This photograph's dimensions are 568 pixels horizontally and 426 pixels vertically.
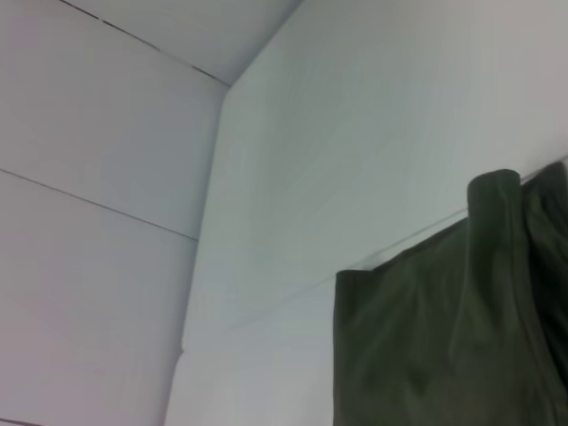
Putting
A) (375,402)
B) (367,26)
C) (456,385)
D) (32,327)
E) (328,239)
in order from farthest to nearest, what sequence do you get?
(32,327) > (367,26) > (328,239) > (375,402) > (456,385)

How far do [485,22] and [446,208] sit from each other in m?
0.198

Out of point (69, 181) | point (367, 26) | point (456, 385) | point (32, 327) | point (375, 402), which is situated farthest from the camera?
point (69, 181)

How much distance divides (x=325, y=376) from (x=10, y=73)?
0.794m

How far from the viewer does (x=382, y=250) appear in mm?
588

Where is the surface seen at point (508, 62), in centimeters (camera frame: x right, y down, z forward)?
(20.4, -13.7, 52.6)

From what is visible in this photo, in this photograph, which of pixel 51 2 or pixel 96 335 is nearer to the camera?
pixel 96 335

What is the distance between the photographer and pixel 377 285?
1.890 feet

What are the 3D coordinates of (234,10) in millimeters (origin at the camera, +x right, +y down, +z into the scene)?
(-94, -384, 1102)

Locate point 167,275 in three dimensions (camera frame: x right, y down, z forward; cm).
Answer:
(-21.4, 11.5, 105.5)

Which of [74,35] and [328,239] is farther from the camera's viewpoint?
[74,35]

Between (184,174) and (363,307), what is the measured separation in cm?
65.3

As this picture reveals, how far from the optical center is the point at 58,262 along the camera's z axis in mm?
961

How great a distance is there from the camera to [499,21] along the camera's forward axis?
559 mm

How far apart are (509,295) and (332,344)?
22.4 centimetres

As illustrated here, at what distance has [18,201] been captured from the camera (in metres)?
0.960

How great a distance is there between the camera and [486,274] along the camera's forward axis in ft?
1.485

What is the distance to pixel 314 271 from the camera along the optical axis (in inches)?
27.21

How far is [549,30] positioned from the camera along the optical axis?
49.6cm

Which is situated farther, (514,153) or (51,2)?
(51,2)

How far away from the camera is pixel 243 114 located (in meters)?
1.133

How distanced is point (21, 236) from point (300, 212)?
48.0cm

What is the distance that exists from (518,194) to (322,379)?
278 millimetres
